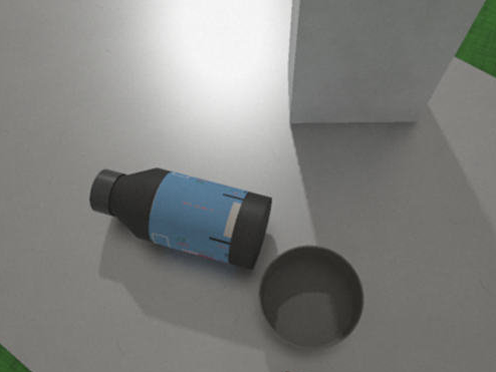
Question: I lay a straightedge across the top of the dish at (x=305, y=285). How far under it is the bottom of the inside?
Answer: 20 millimetres

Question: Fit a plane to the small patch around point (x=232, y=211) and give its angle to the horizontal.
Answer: 3 degrees

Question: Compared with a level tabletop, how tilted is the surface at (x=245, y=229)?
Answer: 18 degrees

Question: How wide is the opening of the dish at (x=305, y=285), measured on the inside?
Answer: 63 millimetres

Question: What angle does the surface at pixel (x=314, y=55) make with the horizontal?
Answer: 90 degrees

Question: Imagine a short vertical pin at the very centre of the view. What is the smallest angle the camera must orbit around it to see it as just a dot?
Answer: 25 degrees

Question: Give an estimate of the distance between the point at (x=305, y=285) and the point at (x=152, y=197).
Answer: 116 millimetres

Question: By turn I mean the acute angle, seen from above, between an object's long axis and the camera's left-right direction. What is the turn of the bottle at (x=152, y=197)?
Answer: 17 degrees

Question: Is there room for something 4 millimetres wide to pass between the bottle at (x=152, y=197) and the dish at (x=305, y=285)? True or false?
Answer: True

